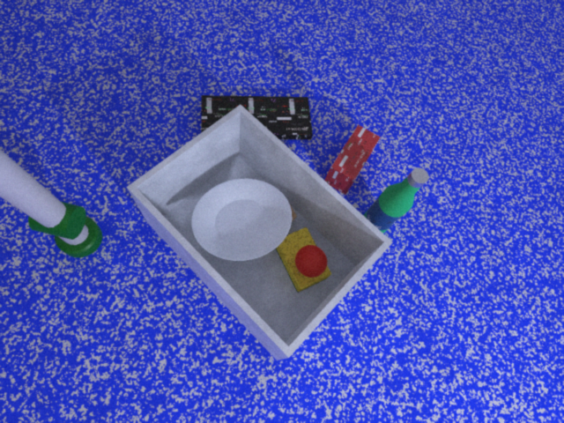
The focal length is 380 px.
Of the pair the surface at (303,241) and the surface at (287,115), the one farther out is the surface at (287,115).
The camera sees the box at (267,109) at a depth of 911 mm.
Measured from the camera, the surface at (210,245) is 686 mm away.
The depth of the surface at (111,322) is 712 mm.
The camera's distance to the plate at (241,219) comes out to 733 mm.
